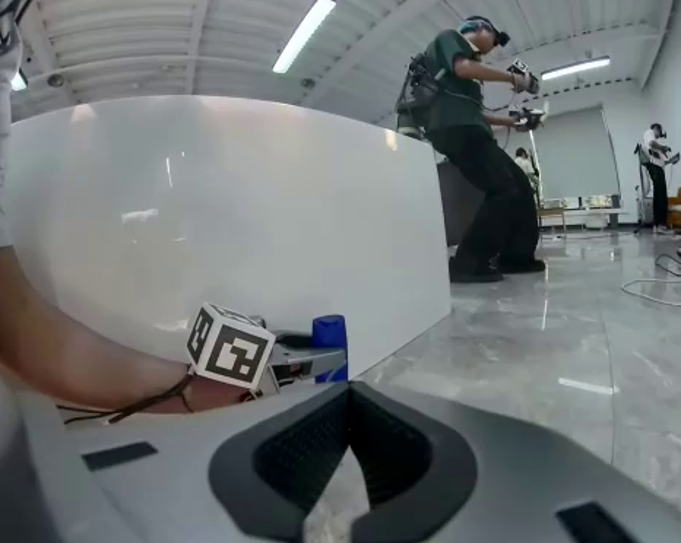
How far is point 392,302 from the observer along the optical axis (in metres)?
0.531

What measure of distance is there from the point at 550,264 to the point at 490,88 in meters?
4.061

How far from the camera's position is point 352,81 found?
9.685 feet

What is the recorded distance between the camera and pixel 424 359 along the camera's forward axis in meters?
0.482

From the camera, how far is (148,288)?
0.819 ft

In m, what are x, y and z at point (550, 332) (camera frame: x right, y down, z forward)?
(0.559, 0.162, 0.434)

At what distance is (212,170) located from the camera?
0.292 m

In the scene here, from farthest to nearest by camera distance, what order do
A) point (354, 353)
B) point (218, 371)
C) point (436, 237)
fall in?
point (436, 237) → point (354, 353) → point (218, 371)

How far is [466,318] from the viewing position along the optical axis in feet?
2.110

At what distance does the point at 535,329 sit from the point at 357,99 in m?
4.589

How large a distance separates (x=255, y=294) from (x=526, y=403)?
0.494 metres

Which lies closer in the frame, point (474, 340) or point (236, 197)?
point (236, 197)

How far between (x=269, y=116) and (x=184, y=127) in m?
0.145

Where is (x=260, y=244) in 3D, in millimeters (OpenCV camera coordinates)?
(-129, -44, 344)

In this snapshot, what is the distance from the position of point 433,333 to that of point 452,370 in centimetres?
18.7

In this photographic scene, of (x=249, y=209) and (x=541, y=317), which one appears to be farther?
(x=541, y=317)

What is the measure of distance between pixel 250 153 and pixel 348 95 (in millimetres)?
4268

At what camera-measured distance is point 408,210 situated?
1.820 ft

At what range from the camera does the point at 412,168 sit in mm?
566

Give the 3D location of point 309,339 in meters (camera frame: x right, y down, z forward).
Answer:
(-0.048, 0.104, 0.325)

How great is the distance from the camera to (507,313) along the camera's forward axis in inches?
24.03

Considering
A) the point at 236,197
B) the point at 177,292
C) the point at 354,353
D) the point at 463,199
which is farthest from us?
the point at 463,199

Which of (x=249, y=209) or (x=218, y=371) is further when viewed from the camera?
(x=249, y=209)
